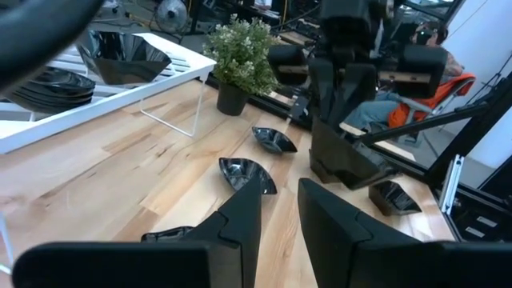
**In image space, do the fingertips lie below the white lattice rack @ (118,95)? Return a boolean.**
true

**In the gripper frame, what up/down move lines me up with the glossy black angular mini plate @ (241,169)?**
13.2 centimeters down

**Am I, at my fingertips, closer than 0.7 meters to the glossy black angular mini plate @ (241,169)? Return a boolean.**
true

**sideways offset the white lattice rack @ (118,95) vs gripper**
15.0 centimeters left

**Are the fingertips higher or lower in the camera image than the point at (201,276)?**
higher

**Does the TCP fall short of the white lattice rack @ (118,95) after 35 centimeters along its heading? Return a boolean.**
false

